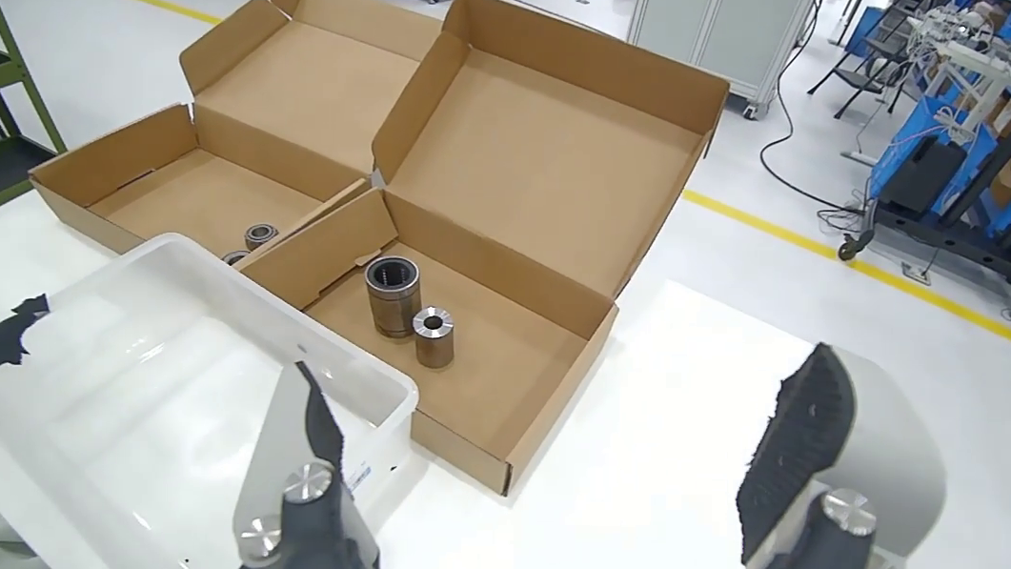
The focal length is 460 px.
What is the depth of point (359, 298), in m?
0.496
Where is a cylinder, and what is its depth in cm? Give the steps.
Location: (394, 285)
Endpoints: (391, 256), (395, 337)
Apparent span = √((395 - 391)² + (337 - 256)²) = 81 px
True span ≈ 8.1 cm
Distance from the camera = focal length · true span / apparent span = 460 · 8.1 / 81 = 46.0 cm
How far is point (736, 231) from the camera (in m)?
1.716
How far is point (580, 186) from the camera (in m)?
0.478
